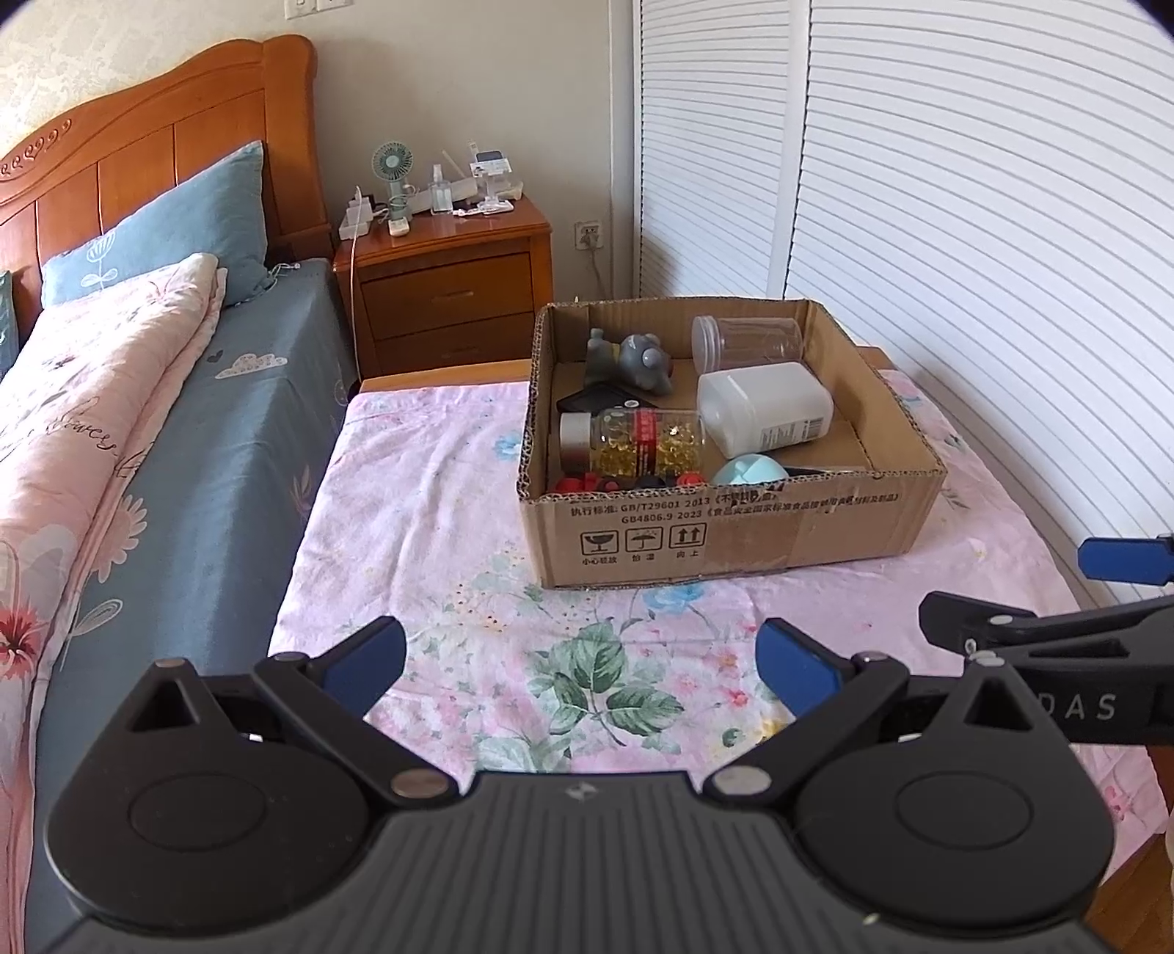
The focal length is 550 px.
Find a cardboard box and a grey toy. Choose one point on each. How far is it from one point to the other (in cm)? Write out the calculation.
Cardboard box: at (629, 538), depth ≈ 29.5 cm
Grey toy: at (637, 362), depth ≈ 42.3 cm
Difference in the image plane ≈ 12.9 cm
Depth difference = 42.3 − 29.5 = 12.8 cm
Total distance = √(difference in the image plane² + depth difference²) = √(12.9² + 12.8²) = 18.2 cm
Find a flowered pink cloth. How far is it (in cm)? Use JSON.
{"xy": [523, 677], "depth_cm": 28.5}
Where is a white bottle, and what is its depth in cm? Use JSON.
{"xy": [760, 409], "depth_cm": 35.3}
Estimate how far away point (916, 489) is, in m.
0.279
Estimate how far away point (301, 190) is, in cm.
100.3
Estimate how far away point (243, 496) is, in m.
0.540
